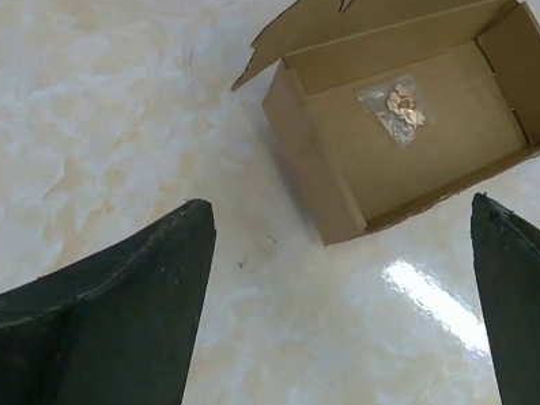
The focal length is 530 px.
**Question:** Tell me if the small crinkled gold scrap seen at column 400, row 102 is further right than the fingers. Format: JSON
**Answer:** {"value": true}

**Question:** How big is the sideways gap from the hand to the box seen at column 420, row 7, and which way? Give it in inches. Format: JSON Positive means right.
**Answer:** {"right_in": 1.7}

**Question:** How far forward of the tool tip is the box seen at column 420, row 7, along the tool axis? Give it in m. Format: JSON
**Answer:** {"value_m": 0.153}

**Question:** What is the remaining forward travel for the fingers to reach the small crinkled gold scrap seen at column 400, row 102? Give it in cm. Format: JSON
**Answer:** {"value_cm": 17.4}

